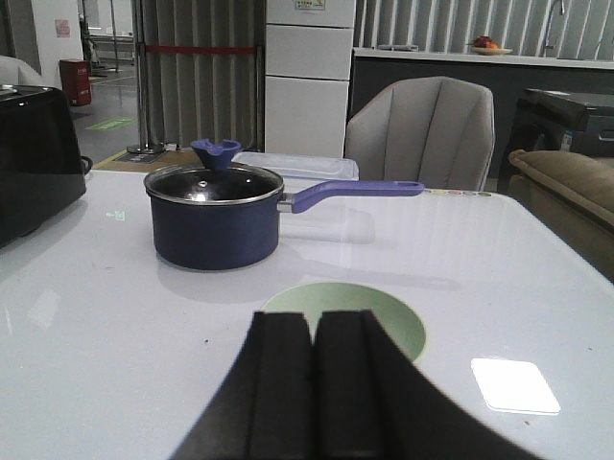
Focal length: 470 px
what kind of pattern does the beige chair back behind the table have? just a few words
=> curved vertical lines or channels
Could you estimate how far the green bowl at (384,311) is from the camera? Roughly is fine.
=> 17 inches
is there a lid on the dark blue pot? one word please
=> yes
Where along the depth axis is pixel (173,263), counting from the camera? Roughly is fine.
=> 23 inches
What's the length of the vector from the green bowl at (384,311) to pixel (107,385)? Roughly is fine.
=> 9 inches
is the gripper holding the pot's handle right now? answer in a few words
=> no, it isn't holding it
Okay, pixel (387,164) versus pixel (304,273): which one's closer to the camera?
=> Pixel (304,273)
